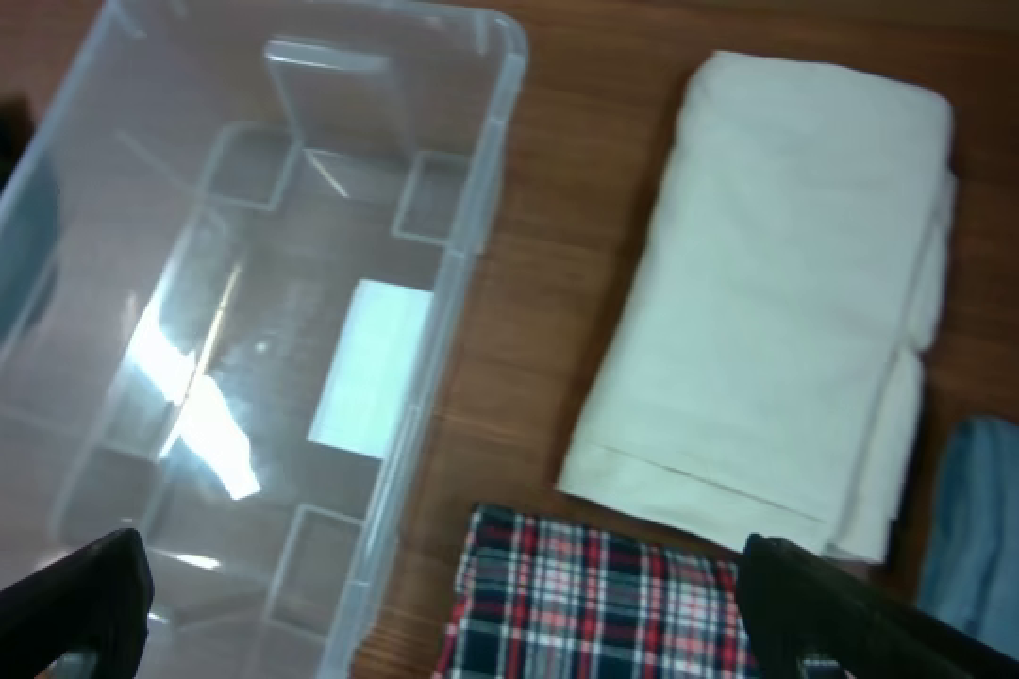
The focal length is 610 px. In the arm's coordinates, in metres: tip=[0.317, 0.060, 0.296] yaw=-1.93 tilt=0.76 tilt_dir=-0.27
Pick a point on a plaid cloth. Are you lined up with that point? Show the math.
Plaid cloth: pixel (587, 604)
Where the gripper would land if lowered straight down: (499, 549)
Error right in the picture ≈ 0.048 m
Error up in the picture ≈ -0.028 m
Picture right, in the arm's axes = (cos(yaw), sin(yaw)) = (cos(-1.93), sin(-1.93)) = (-0.352, -0.936)
Picture up, in the arm's axes = (-sin(yaw), cos(yaw)) = (0.936, -0.352)
Move = error right × picture right + error up × picture up = 0.048 × (-0.352, -0.936) + (-0.028) × (0.936, -0.352) = (-0.043, -0.035) m
Goal = tip + move = (0.317, 0.060) + (-0.043, -0.035) = (0.274, 0.025) m
Length of the move = √((-0.043)² + (-0.035)²) = 0.055 m
Lined up (within 0.02 m)? 0.055 ≥ 0.02, so no
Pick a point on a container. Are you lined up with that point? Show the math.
Container: pixel (172, 378)
Where the gripper would land if lowered straight down: (499, 549)
Error right in the picture ≈ -0.237 m
Error up in the picture ≈ 0.115 m
Picture right, in the arm's axes = (cos(yaw), sin(yaw)) = (cos(-1.93), sin(-1.93)) = (-0.352, -0.936)
Picture up, in the arm's axes = (-sin(yaw), cos(yaw)) = (0.936, -0.352)
Move = error right × picture right + error up × picture up = -0.237 × (-0.352, -0.936) + 0.115 × (0.936, -0.352) = (0.191, 0.181) m
Goal = tip + move = (0.317, 0.060) + (0.191, 0.181) = (0.508, 0.241) m
Length of the move = √(0.191² + 0.181²) = 0.263 m
Lined up (within 0.02 m)? 0.263 ≥ 0.02, so no
